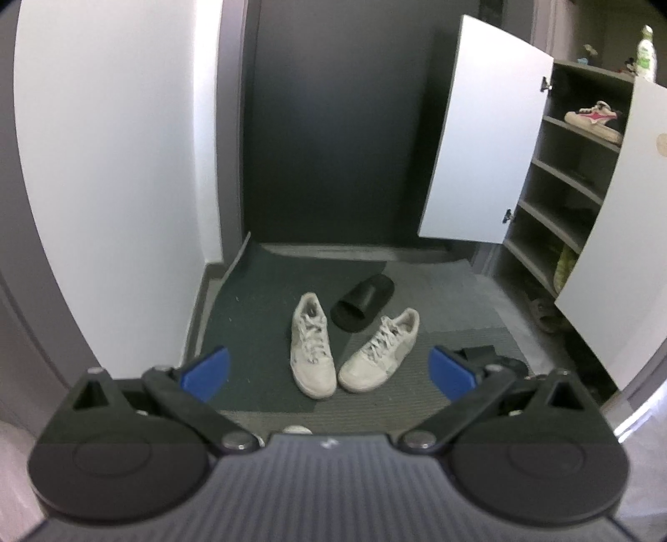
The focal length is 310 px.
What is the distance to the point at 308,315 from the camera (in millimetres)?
821

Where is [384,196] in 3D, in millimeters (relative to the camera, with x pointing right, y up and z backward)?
(202, 305, -1154)

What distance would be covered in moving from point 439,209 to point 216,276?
787mm

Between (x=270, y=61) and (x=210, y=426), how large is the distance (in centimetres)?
107.7

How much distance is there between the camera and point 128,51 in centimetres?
30.7

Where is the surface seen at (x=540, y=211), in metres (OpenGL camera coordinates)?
(0.755, 0.233, -0.918)

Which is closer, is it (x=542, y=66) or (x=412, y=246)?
(x=542, y=66)

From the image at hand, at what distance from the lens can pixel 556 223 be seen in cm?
85.3

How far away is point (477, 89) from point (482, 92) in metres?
0.021

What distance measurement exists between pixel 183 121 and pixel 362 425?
874 millimetres

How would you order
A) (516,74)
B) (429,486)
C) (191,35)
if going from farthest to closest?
1. (516,74)
2. (191,35)
3. (429,486)

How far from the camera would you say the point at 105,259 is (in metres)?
0.347

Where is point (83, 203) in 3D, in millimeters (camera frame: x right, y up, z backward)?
(-300, 87, -278)

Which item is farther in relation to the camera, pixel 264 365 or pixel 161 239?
pixel 264 365

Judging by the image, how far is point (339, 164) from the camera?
41.99 inches

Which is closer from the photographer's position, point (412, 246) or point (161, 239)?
point (161, 239)

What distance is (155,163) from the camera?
1.722 feet

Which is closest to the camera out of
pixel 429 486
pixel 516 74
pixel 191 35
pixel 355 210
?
pixel 429 486

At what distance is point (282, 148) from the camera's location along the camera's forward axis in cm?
101.3

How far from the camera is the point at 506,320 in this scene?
98.5cm

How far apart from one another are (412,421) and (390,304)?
415 millimetres

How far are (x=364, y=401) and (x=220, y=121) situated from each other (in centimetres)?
85.4

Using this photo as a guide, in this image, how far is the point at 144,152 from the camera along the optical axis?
46.0cm
